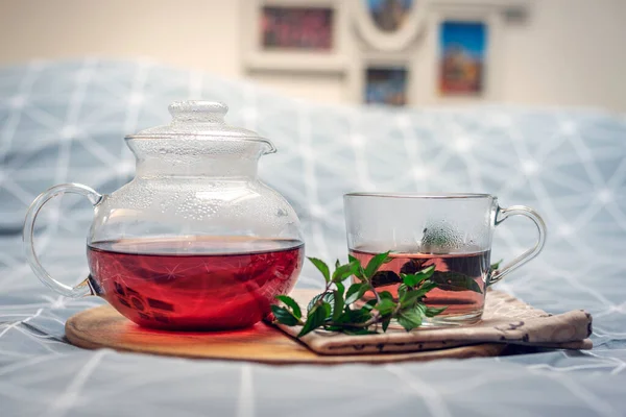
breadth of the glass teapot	16.2cm
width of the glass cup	11.4cm
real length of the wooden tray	26.0cm
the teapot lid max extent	9.5cm
